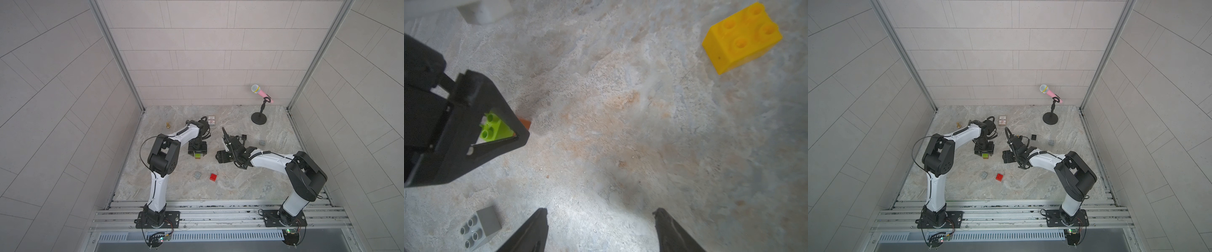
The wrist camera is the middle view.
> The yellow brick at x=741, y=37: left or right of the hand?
In the photo, the yellow brick at x=741, y=37 is found to the right of the gripper.
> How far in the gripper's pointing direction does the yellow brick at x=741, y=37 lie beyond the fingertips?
The yellow brick at x=741, y=37 lies ahead of the gripper tips, along the gripper axis, by 59mm.
